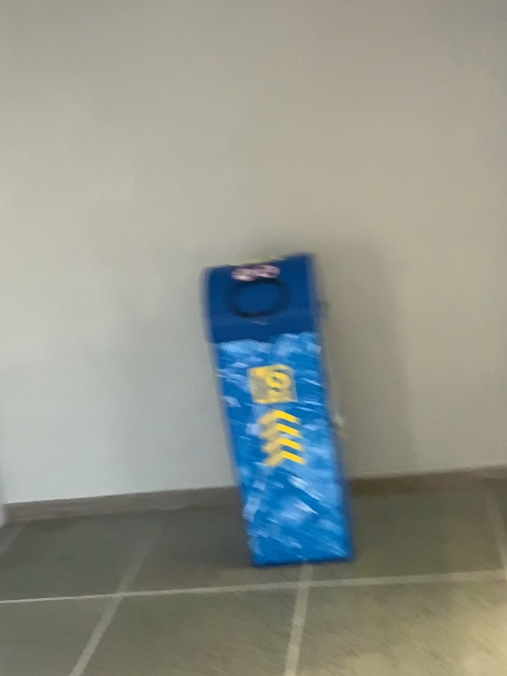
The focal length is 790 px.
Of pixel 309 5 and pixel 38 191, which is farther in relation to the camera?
pixel 38 191

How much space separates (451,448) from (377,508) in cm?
39

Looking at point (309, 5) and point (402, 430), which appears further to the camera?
point (402, 430)

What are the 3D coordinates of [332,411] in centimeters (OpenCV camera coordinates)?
(33, 30, 331)

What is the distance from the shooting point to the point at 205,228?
3.19m

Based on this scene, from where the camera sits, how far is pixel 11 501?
3.69m

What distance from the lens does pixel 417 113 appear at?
2930 millimetres

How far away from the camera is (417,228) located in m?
3.04

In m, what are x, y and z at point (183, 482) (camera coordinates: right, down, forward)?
(-0.31, 0.63, 3.51)

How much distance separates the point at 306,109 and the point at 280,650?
1.90 m

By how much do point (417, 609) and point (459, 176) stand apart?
5.03 ft

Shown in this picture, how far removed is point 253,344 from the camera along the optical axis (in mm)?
2691

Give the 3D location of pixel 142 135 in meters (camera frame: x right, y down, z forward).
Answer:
(-0.44, -0.81, 3.13)

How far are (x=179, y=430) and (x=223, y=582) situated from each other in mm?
796

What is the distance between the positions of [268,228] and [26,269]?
1.06m

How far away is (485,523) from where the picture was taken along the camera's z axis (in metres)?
2.96

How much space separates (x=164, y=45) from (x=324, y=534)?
192 cm

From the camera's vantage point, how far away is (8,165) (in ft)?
10.7

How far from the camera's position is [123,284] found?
3.31 meters

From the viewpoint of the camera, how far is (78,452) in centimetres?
356
